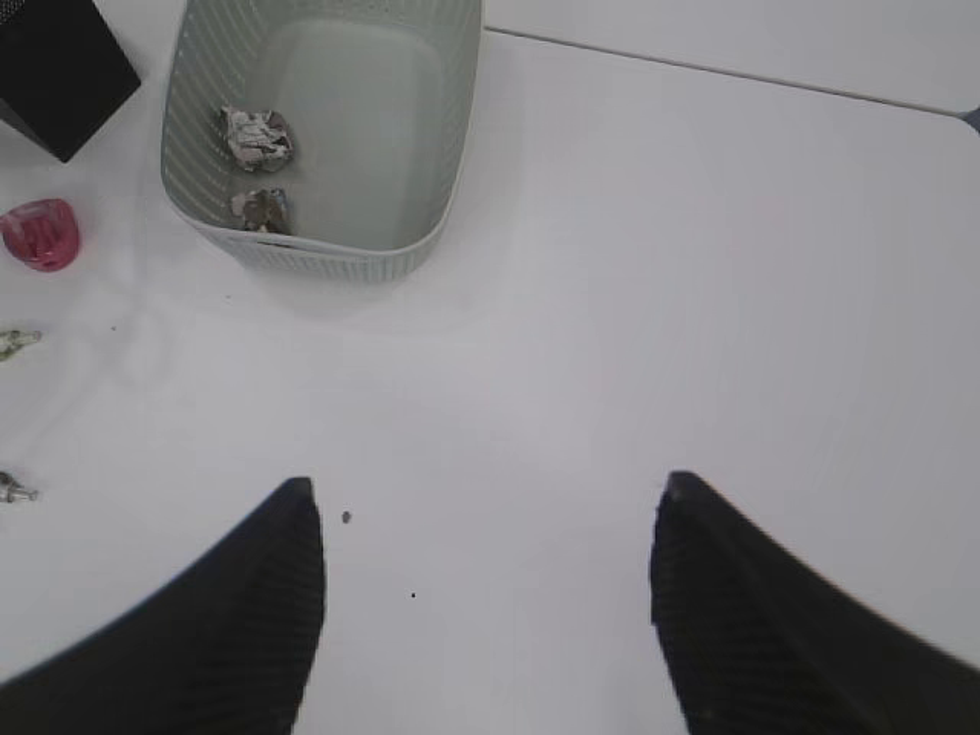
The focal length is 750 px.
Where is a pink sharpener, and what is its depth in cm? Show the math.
Location: (40, 233)
Edge pixels: (30, 202), (53, 271)
Apparent size = sqrt((53 - 30)^2 + (271 - 202)^2) = 73 px
Real size ≈ 4.2 cm
Distance from the camera = focal length * real size / apparent size = 750 * 4.2 / 73 = 43.2 cm
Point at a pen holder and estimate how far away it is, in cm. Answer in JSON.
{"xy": [52, 63], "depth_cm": 40.9}
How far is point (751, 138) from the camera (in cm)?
52.0
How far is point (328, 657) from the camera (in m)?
0.42
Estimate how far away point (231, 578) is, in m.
0.09
